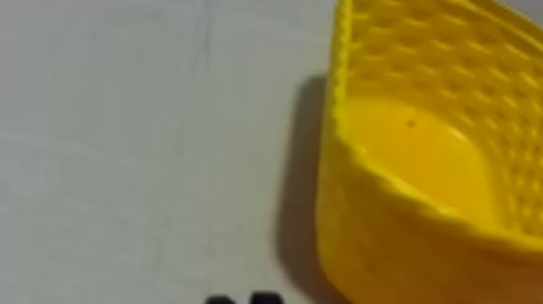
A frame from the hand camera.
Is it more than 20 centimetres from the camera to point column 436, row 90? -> yes
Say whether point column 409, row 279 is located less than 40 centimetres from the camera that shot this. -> yes
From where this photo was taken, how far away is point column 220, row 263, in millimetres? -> 316 millimetres
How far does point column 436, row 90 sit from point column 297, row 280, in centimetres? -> 20 centimetres
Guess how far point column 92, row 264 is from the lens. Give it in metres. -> 0.29 metres
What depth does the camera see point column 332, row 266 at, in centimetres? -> 31 centimetres
